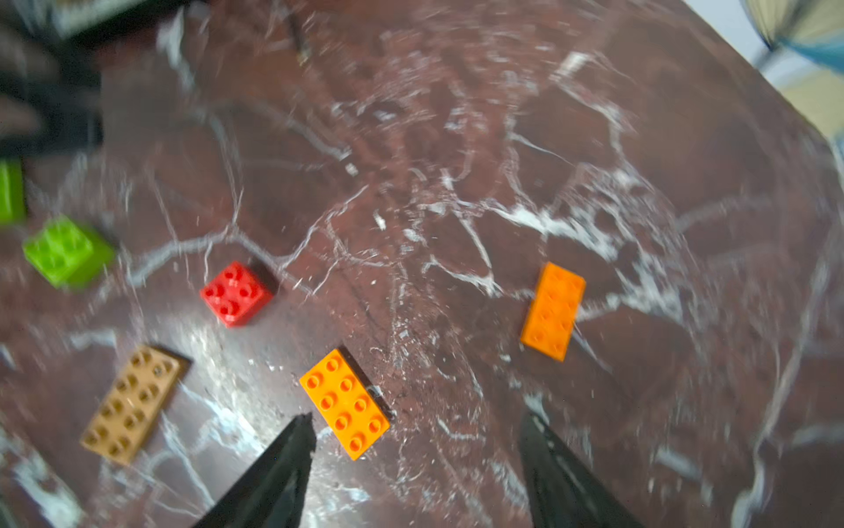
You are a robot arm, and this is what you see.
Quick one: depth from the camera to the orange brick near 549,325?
229mm.

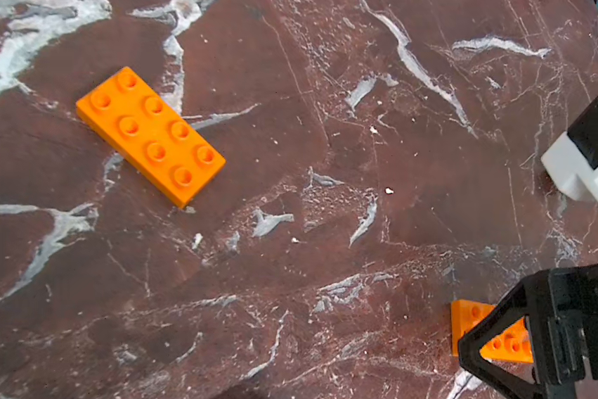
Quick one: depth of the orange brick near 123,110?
226mm.

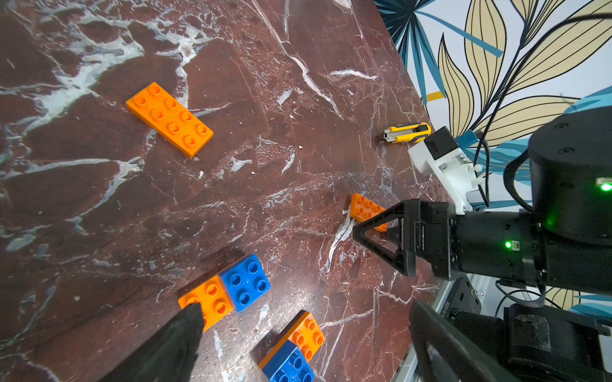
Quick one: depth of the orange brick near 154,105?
190mm.

